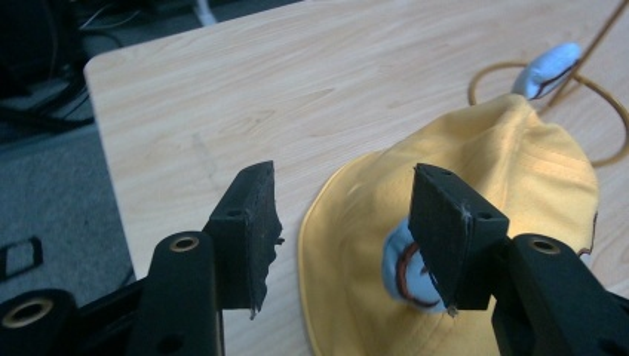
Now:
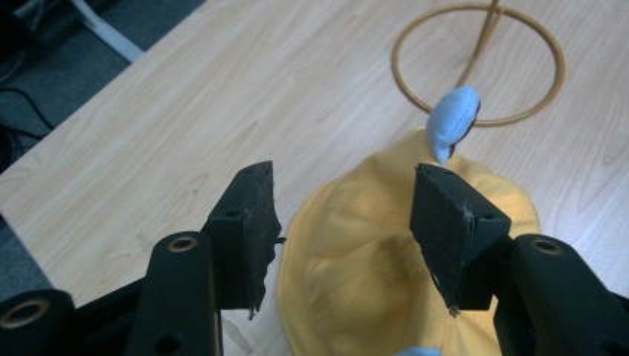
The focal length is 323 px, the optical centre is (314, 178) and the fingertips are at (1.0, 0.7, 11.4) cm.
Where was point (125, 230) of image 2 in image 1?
[184, 127]
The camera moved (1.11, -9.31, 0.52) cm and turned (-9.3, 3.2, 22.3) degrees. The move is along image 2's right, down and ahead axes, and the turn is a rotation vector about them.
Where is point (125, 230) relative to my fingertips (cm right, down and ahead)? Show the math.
Match in image 1: (184, 127)
Lens distortion: small
Corrected for the turn = (184, 127) rotated by (9.3, -3.2, -22.3) degrees = (138, 131)
Shift in y = 131 − 230 = -99 px
Pixels from centre = 131 − 178 = -47 px
Depth = (focal length × move down − pixels from centre × move ahead) ÷ shift = (323 × (-9.31) − (-47) × 0.52) ÷ (-99) = (-3007.13 − (-24.44)) ÷ (-99) = -2982.69 ÷ (-99) = 30.1 cm
Right of the camera ≈ -17.8 cm
Down from the camera ≈ 4.9 cm
Offset = (right, down, depth) − fingertips = (-17.8, 4.9, 30.1) − (1.0, 0.7, 11.4) = (-18.8, 4.2, 18.7) cm
Between the fingers? no
